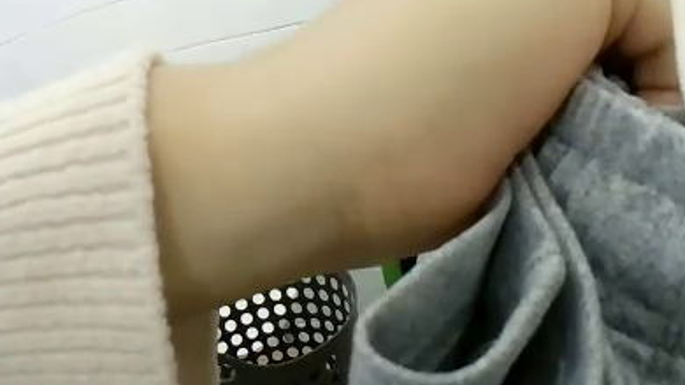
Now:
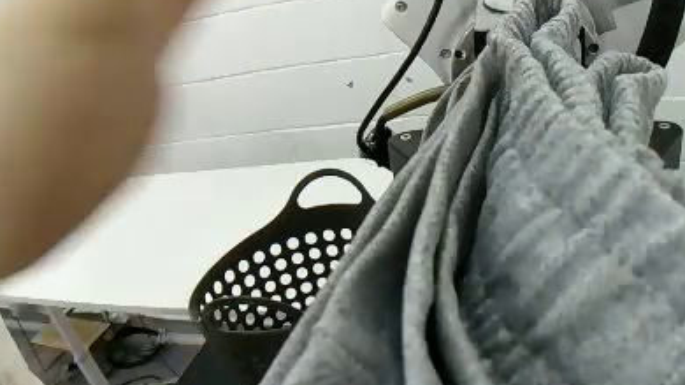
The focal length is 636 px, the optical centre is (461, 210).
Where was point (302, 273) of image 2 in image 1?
[247, 318]
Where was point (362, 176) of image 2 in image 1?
hidden
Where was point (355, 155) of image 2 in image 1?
hidden
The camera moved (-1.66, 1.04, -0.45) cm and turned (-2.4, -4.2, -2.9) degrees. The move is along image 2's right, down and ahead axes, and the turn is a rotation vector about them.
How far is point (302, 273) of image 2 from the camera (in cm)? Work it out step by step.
In image 1: (247, 318)
Lens distortion: too large to triangulate
Estimated depth ≈ 76.9 cm
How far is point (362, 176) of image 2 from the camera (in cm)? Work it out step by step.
In image 1: hidden, so can't triangulate
Estimated depth ≈ 135.5 cm
